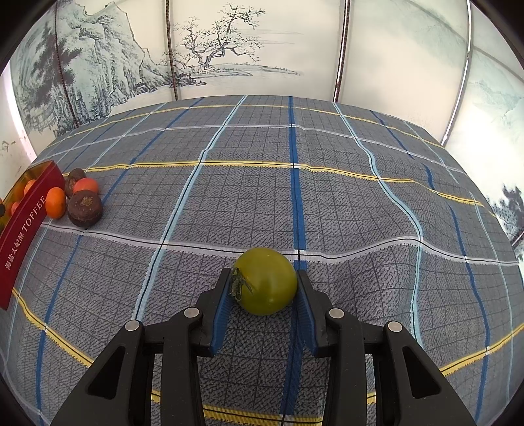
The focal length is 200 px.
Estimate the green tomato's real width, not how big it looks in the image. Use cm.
about 3.8 cm
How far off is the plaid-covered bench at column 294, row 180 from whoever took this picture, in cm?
about 19.2 cm
